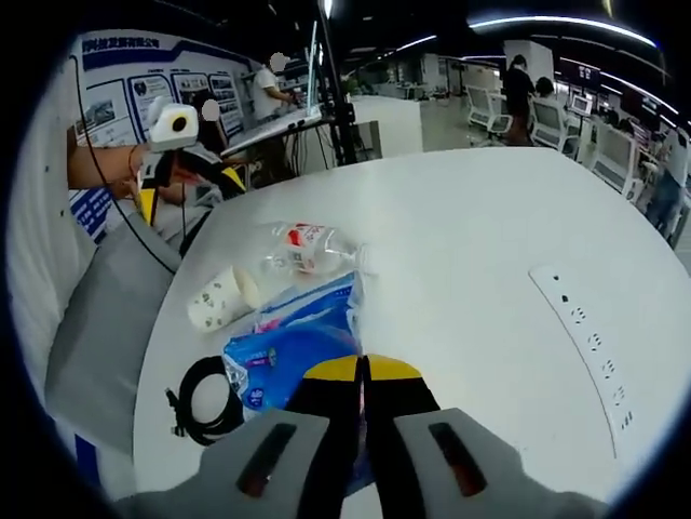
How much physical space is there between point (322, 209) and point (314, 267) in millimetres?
183

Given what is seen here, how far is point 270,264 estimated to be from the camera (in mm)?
325

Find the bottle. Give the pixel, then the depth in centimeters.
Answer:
(313, 247), 25.4 centimeters

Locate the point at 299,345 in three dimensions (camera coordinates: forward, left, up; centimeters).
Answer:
(14.8, 4.0, -6.5)

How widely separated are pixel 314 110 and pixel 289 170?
62.85 inches

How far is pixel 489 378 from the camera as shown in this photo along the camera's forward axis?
0.510 ft

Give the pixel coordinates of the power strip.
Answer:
(594, 346)

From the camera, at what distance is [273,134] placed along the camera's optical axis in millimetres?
456

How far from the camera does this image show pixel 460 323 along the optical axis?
0.673 ft

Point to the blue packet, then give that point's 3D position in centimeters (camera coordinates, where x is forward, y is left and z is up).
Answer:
[290, 342], at (15.1, 4.7, -6.5)

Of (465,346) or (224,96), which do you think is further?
(224,96)

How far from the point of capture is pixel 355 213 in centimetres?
38.7

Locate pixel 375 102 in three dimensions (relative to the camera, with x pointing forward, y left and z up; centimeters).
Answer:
(191.1, -18.3, 149.4)

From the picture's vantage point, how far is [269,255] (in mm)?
340

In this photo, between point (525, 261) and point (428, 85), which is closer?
point (525, 261)

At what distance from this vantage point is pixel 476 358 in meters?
0.17

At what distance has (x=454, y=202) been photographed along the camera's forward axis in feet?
1.20

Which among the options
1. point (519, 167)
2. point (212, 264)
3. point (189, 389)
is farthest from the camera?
point (519, 167)

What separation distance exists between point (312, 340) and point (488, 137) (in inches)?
131.89

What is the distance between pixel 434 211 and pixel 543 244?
0.19m
